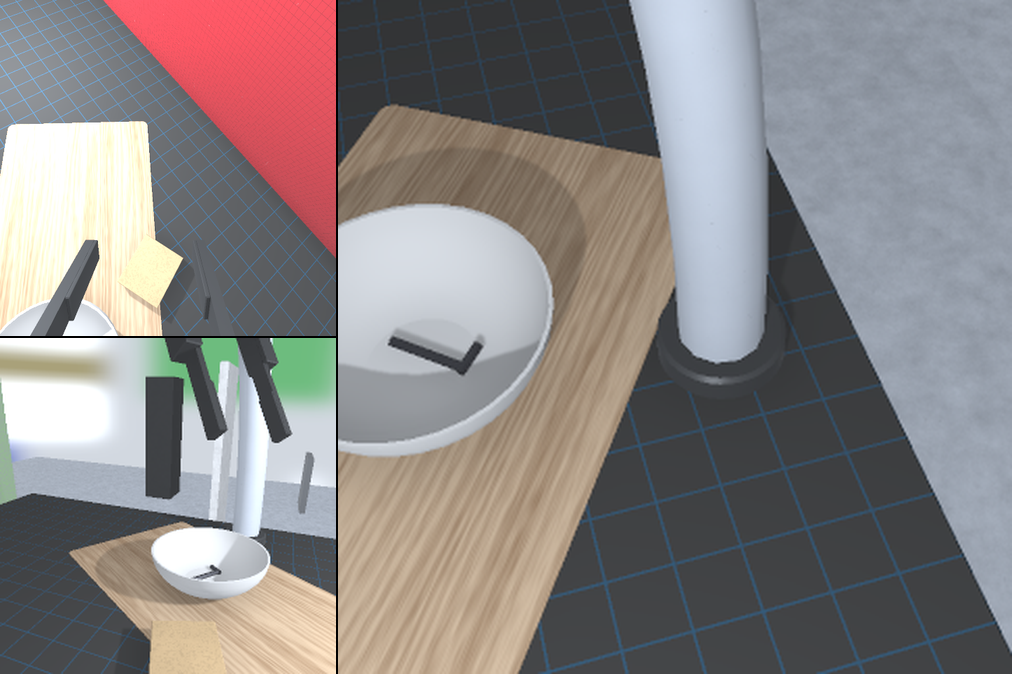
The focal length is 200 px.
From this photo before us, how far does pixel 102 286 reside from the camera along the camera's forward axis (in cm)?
36.2

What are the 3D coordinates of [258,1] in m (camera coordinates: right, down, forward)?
(0.121, -0.224, 0.261)

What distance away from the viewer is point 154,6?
0.43m

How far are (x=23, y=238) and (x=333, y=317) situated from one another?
626 millimetres

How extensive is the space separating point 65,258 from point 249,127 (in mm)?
446

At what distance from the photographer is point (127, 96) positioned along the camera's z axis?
19.41 inches

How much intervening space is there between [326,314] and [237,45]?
541 mm

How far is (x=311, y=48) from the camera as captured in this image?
245 millimetres

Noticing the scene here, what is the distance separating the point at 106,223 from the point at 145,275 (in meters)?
0.12

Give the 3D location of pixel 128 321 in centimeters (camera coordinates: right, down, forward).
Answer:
(-7.1, 27.4, 35.0)

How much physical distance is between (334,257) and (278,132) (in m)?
0.32

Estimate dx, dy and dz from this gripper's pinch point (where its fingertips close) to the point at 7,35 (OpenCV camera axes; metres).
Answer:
(-0.401, -0.400, 0.373)

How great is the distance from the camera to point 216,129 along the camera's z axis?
1.615 feet

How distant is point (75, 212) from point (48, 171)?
107 millimetres

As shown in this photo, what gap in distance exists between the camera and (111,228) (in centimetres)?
39.4

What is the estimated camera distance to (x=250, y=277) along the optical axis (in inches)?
15.61

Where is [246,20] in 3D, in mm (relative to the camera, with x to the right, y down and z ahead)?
(116, -217, 287)

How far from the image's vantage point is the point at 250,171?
1.535 ft

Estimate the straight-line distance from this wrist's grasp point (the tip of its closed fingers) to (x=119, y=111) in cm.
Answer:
40.7

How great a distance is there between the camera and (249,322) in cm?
37.2
